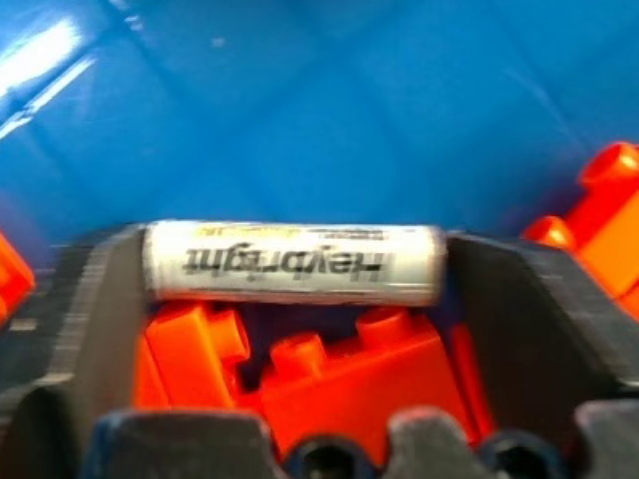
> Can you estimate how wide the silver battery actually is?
1.3 cm
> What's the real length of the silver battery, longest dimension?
4.9 cm
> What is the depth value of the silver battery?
10.4 cm
